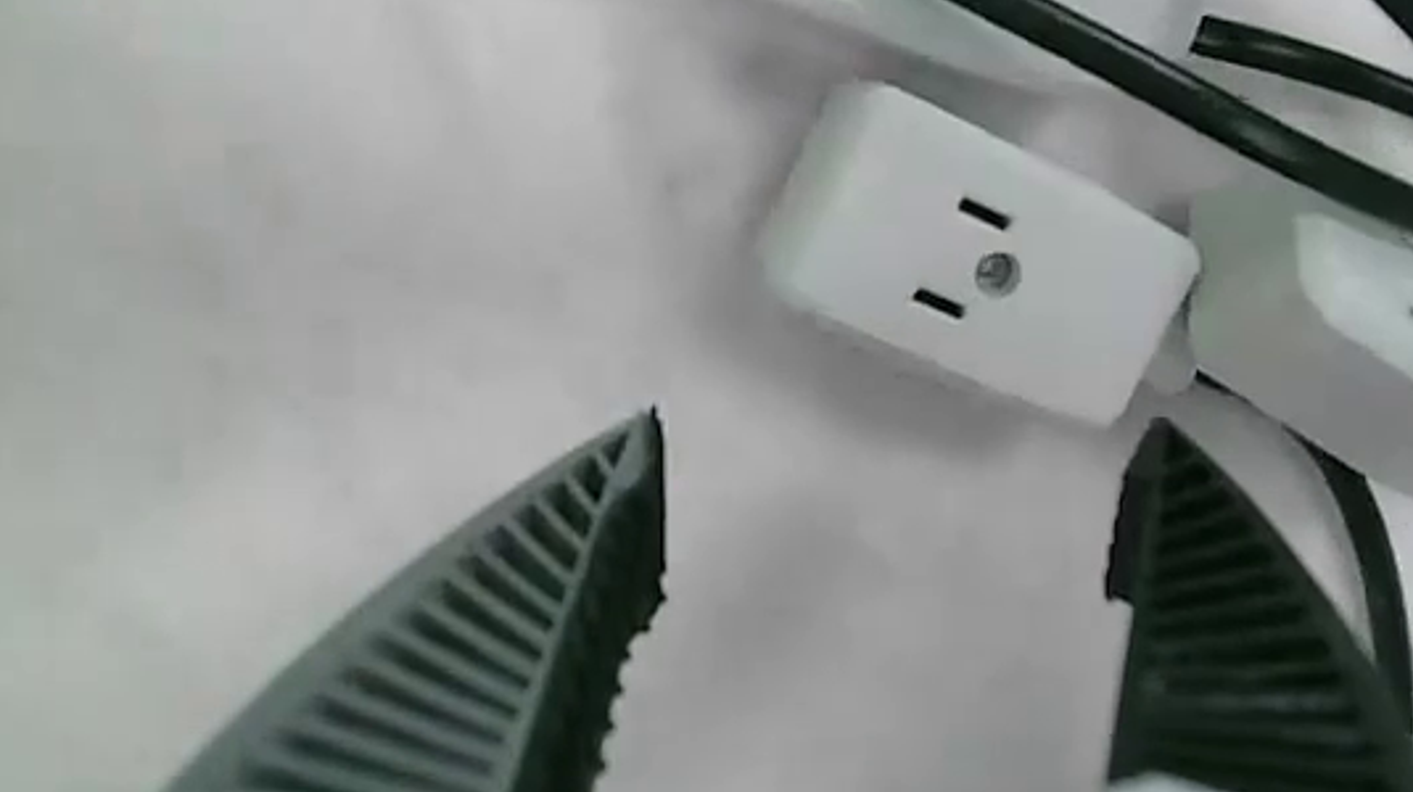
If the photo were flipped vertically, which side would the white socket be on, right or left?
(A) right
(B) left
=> (A) right
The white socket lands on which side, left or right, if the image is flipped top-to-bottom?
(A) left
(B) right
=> (B) right
